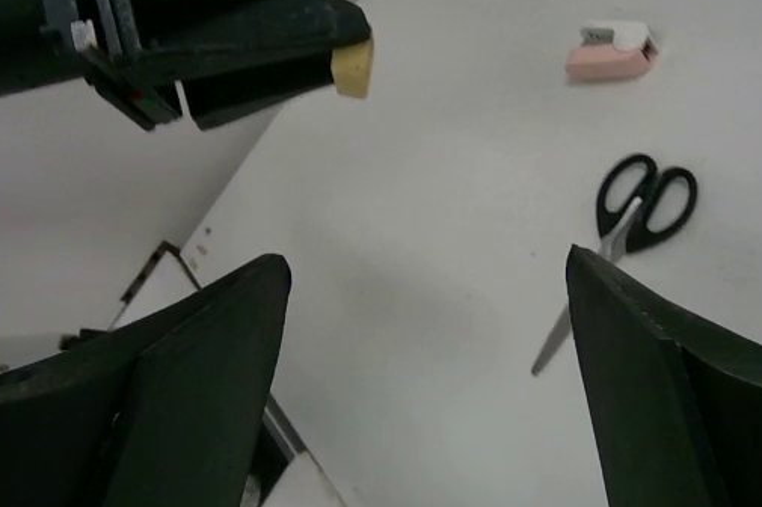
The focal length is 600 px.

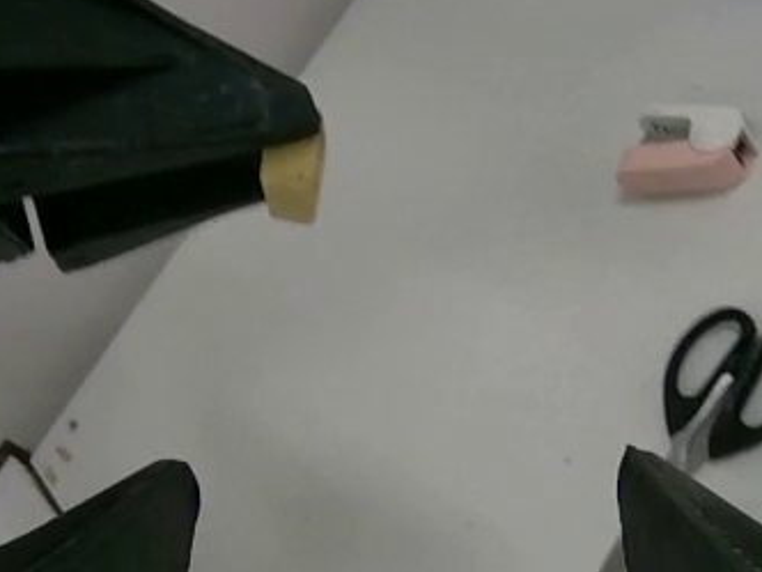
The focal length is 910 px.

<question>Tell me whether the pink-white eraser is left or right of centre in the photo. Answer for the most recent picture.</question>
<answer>right</answer>
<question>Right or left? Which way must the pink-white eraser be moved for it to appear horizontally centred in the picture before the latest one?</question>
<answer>left</answer>
